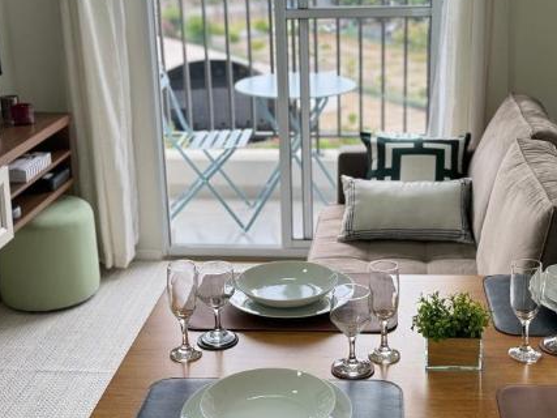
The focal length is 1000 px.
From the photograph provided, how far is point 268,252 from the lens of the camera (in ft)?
15.4

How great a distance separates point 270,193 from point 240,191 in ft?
0.60

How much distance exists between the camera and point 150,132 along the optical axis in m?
4.51

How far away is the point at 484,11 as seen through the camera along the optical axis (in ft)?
13.3

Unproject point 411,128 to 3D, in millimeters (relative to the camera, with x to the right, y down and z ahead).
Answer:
(673, -406, 5034)

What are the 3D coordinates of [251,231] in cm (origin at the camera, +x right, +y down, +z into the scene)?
(-13, 11, 495)

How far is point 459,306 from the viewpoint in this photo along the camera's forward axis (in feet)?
6.59

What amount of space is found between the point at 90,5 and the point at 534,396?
284 centimetres

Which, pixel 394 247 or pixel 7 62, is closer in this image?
pixel 394 247

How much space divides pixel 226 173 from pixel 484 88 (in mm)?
1572

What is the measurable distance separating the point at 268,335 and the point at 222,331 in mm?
102

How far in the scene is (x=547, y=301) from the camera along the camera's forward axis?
2156 millimetres

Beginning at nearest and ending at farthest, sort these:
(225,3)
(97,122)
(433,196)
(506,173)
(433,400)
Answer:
(433,400) → (506,173) → (433,196) → (97,122) → (225,3)

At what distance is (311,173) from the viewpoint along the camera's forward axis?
4597 millimetres

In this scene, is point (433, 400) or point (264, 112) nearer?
point (433, 400)

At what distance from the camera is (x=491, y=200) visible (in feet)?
10.5

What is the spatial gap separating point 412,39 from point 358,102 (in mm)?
420

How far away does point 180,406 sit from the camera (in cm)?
193

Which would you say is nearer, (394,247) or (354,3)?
(394,247)

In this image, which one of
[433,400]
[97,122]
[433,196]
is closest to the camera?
[433,400]

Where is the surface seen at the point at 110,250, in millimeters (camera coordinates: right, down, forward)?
(-751, 183, 4517)

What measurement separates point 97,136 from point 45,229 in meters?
0.51

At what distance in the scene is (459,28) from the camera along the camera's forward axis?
13.4 feet
